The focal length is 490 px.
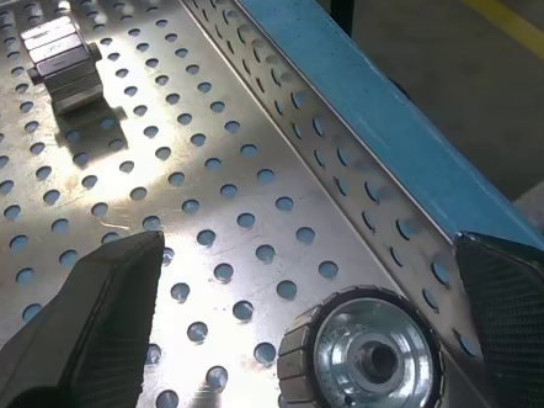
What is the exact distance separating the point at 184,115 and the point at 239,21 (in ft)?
0.146

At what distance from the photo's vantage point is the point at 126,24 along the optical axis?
243 millimetres

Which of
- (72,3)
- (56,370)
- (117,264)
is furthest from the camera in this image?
(72,3)

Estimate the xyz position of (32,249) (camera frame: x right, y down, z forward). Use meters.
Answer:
(-0.083, 0.016, 0.164)

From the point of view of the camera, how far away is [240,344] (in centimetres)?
14.1

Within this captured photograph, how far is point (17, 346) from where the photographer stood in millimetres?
65

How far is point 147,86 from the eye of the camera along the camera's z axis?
0.701ft

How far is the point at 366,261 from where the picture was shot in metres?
0.157

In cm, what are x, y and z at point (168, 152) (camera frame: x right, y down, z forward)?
(-4.1, -2.1, 19.0)

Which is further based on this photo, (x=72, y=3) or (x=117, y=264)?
(x=72, y=3)

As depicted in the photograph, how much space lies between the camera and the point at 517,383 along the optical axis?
82 millimetres

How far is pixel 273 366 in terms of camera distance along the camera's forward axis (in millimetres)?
137

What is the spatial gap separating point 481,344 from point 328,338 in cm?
3.5

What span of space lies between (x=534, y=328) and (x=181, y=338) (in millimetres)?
97

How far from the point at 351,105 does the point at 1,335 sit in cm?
14.1

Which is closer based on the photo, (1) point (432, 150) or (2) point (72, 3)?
(1) point (432, 150)

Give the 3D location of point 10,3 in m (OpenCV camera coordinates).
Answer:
(-0.146, -0.112, 0.259)

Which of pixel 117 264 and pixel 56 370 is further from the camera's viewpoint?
pixel 117 264

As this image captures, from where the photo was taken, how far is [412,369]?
4.54 inches

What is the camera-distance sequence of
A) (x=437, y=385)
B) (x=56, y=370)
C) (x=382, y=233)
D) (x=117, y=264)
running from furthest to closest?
(x=382, y=233) > (x=437, y=385) > (x=117, y=264) > (x=56, y=370)

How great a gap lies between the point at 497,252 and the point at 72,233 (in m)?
0.137

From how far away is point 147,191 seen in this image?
0.178 m
